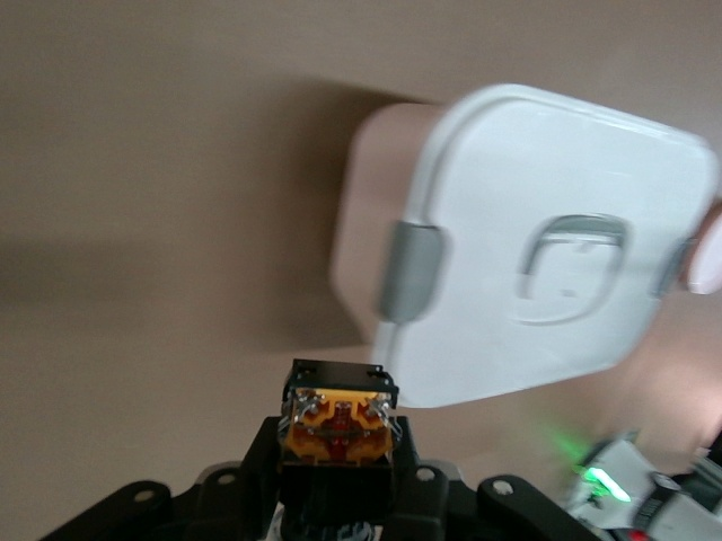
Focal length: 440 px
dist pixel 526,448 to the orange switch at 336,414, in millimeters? 751 mm
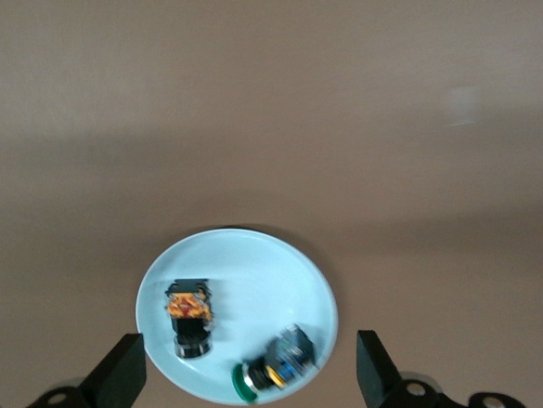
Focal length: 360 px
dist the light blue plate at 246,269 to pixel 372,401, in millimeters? 219 mm
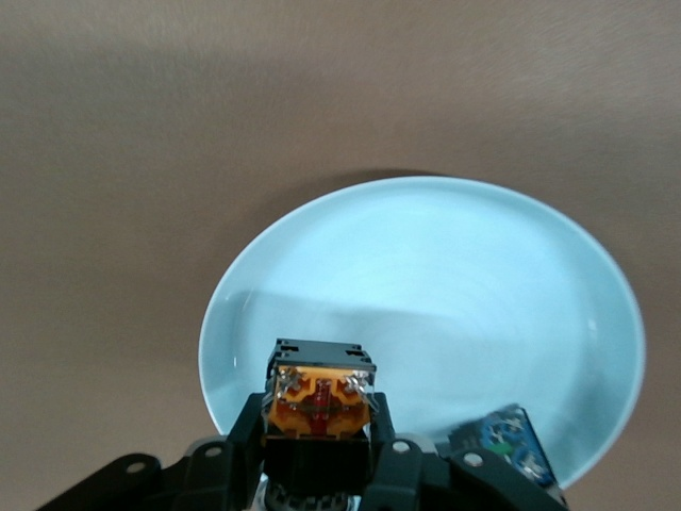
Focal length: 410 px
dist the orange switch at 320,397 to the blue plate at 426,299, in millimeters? 67 mm
